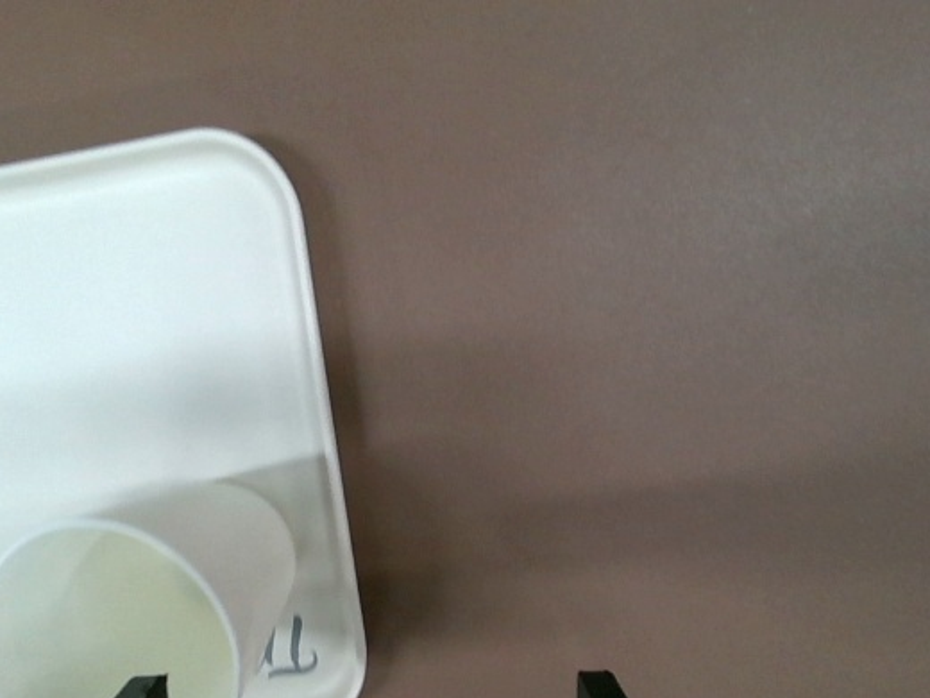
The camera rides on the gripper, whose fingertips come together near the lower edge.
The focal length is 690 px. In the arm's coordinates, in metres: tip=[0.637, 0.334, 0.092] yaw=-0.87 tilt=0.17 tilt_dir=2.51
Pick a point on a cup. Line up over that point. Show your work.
Cup: at (170, 582)
Where the gripper would land: (430, 553)
Error right in the image ≈ -0.098 m
Error up in the image ≈ -0.013 m
Image right, in the arm's axes = (cos(yaw), sin(yaw)) = (cos(-0.87), sin(-0.87)) = (0.645, -0.764)
Image up, in the arm's axes = (-sin(yaw), cos(yaw)) = (0.764, 0.645)
Move = error right × image right + error up × image up = -0.098 × (0.645, -0.764) + (-0.013) × (0.764, 0.645) = (-0.073, 0.066) m
Goal = tip + move = (0.637, 0.334) + (-0.073, 0.066) = (0.564, 0.400) m
Distance to move = √((-0.073)² + 0.066²) = 0.098 m
Lined up already (within 0.02 m)? 0.098 ≥ 0.02, so no
